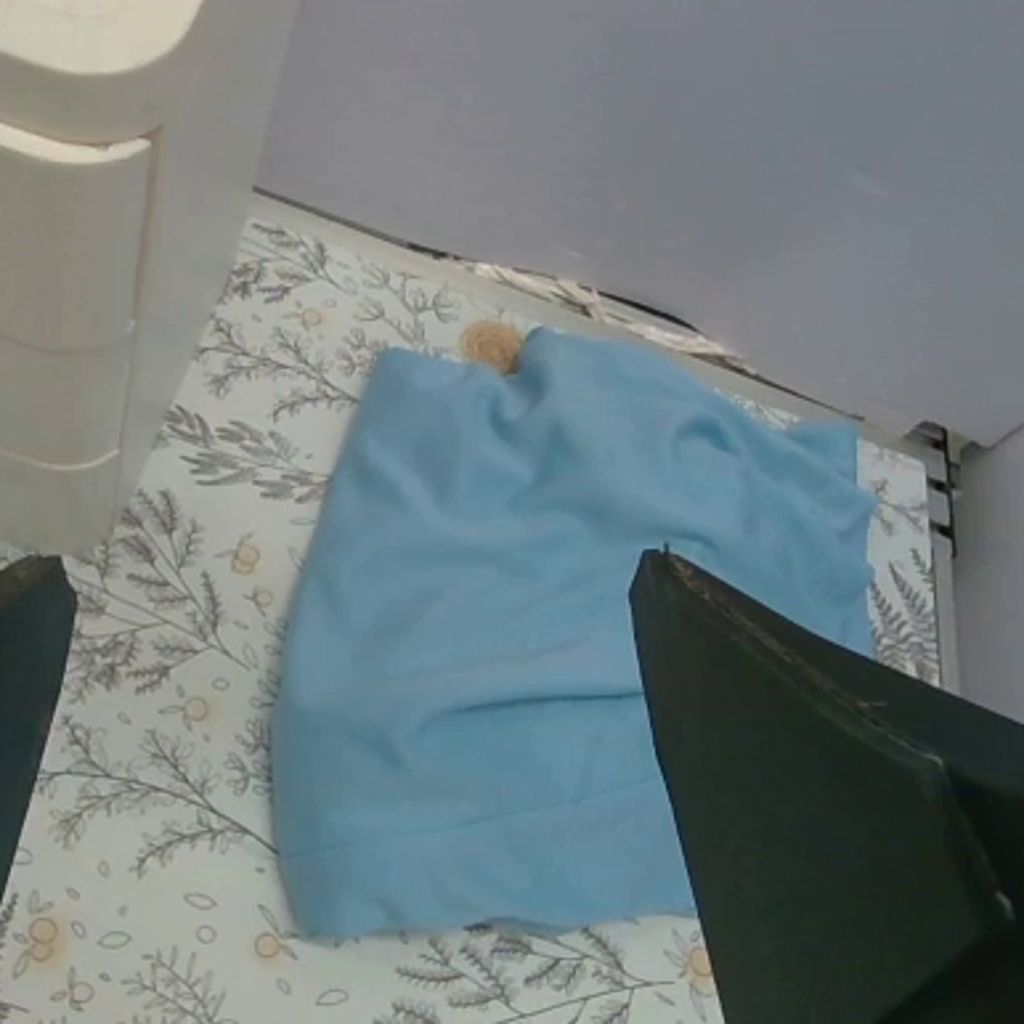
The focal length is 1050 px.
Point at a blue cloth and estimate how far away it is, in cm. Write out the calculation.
Location: (558, 566)
Opposite edges: (602, 340), (602, 921)
Apparent span = 921 - 340 = 581 px
Real span ≈ 25.5 cm
Depth = focal length * real span / apparent span = 1050 * 25.5 / 581 = 46.1 cm
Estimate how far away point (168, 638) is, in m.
0.419
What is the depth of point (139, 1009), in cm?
35.3
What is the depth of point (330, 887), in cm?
36.0
